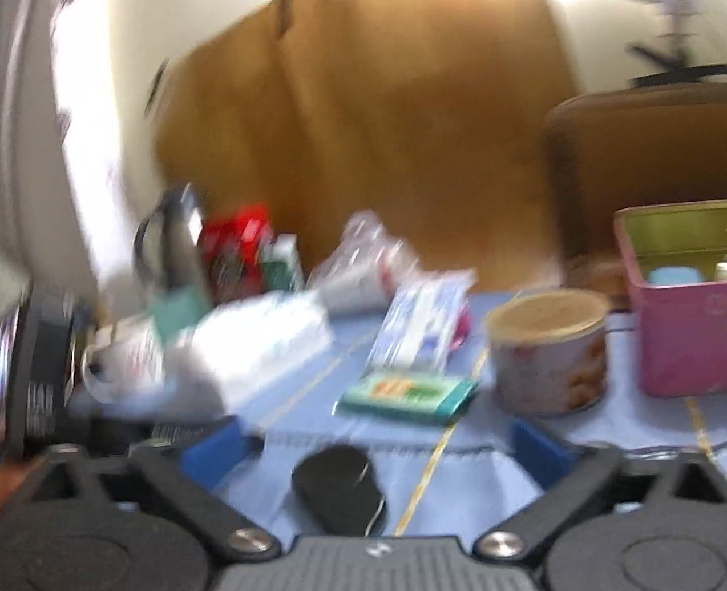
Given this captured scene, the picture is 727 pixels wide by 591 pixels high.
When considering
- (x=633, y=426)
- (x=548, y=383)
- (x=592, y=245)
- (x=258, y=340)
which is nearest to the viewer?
(x=633, y=426)

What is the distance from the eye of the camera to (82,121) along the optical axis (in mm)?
704

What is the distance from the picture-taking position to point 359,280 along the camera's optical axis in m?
0.556

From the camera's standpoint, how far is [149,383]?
18.89 inches

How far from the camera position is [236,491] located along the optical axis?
23.1 centimetres

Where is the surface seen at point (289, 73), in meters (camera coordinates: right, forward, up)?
(-0.121, 0.610, 0.360)

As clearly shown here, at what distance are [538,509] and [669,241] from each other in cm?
47.9

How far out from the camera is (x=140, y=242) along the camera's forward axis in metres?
0.631

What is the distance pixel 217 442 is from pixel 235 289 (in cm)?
54.7

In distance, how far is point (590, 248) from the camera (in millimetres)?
470

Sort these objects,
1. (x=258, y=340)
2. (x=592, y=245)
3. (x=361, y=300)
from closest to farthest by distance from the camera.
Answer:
1. (x=258, y=340)
2. (x=592, y=245)
3. (x=361, y=300)

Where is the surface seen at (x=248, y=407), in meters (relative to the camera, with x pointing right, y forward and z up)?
(-0.101, 0.349, -0.096)

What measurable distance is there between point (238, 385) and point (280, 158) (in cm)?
43.1

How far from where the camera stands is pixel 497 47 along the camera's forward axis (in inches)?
18.72

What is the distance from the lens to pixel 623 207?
0.440 metres

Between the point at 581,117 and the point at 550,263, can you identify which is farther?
the point at 550,263

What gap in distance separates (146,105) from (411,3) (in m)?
0.569

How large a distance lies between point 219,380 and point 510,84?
0.497m

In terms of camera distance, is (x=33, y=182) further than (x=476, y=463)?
Yes

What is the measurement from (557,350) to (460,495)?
0.096 m

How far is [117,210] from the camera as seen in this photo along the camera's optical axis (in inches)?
31.68

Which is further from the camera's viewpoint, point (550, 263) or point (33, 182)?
point (33, 182)

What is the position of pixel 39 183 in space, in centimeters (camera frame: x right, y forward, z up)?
(-78.7, 77.4, 28.2)
